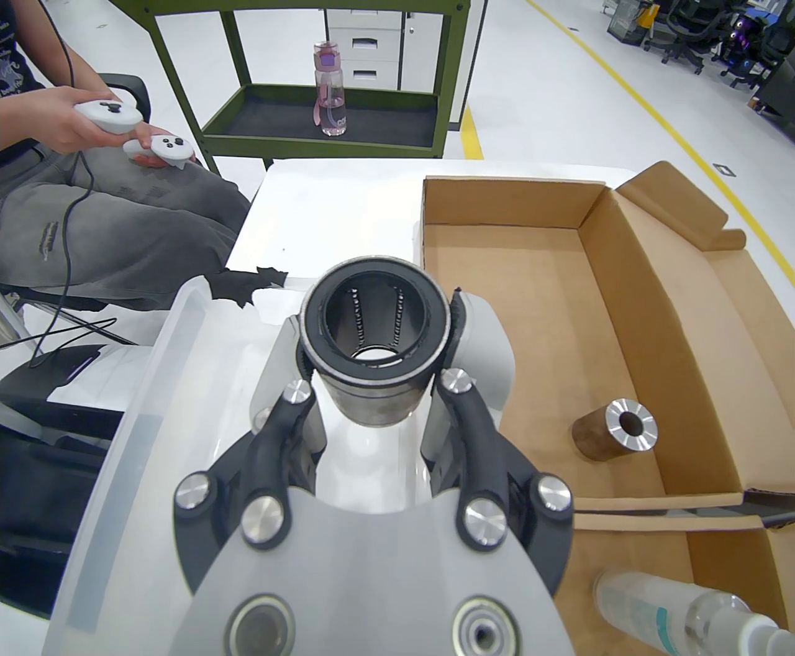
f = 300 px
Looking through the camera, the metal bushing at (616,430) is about 0.205 meters away.
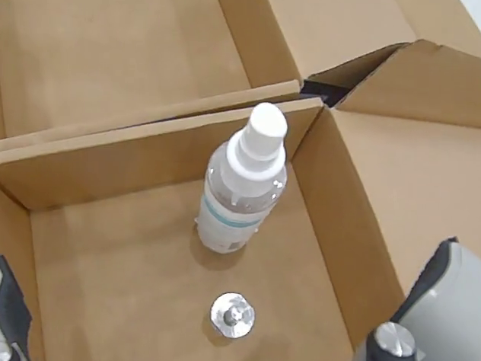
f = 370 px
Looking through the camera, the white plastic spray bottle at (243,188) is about 0.166 meters away.
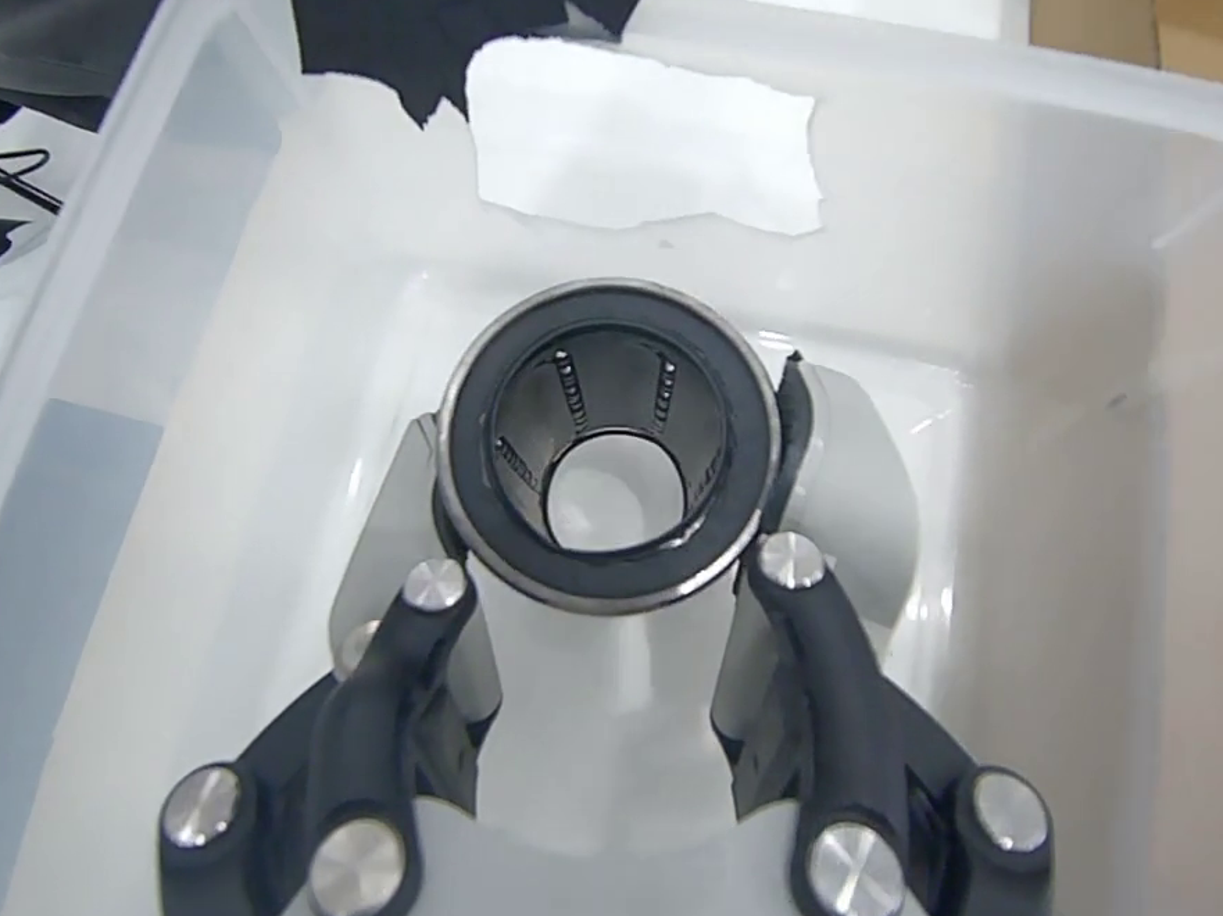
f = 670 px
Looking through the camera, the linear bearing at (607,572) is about 0.099 meters away.
